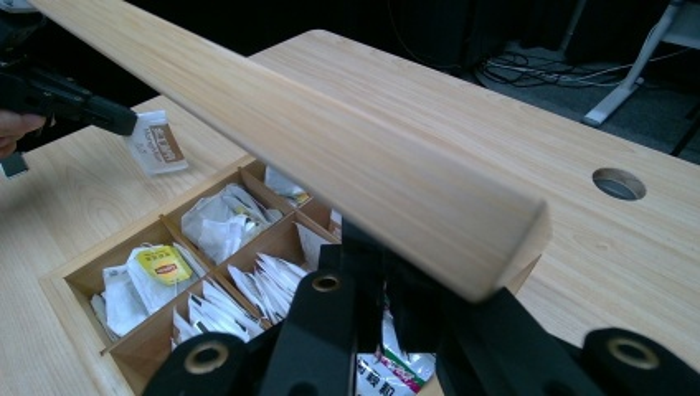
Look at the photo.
farther from camera: the yellow label seen at (164,264) or the packet seen at (156,149)?
In terms of distance to the camera, between the yellow label seen at (164,264) and the packet seen at (156,149) the larger belongs to the packet.

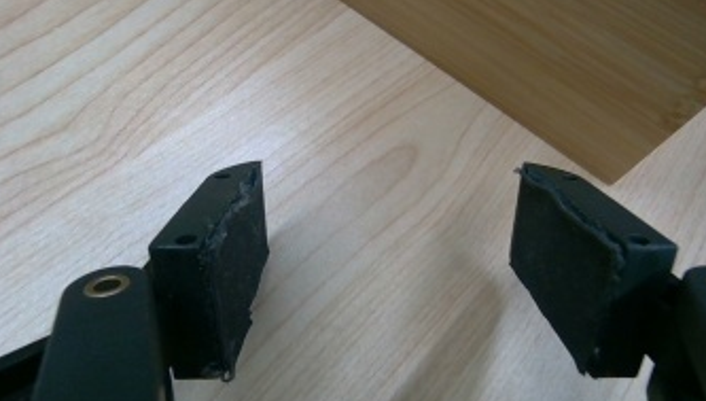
farther from camera: the box seen at (569,51) or the spot at (654,310)?
In terms of distance to the camera, between the box seen at (569,51) and the spot at (654,310) the larger belongs to the box seen at (569,51).

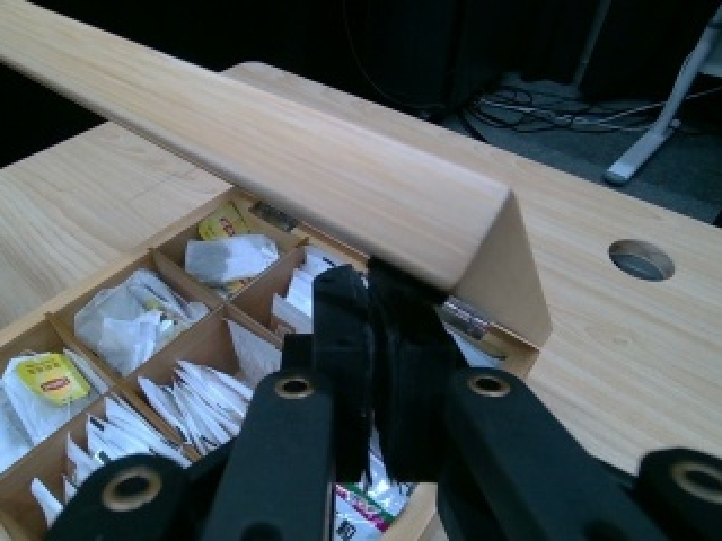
farther from camera: the spot at (653,348) or the tea bags seen at (136,316)?
In terms of distance to the camera, between the spot at (653,348) and the tea bags seen at (136,316) the larger belongs to the spot at (653,348).

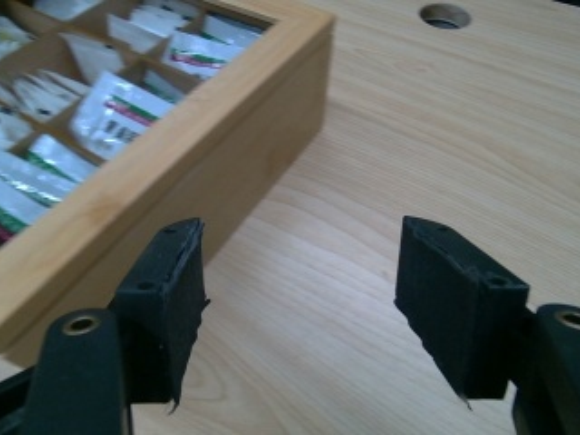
farther from camera: the spot at (207,29) or the box seen at (247,153)?
In terms of distance to the camera, between the spot at (207,29) and the box seen at (247,153) the larger belongs to the spot at (207,29).

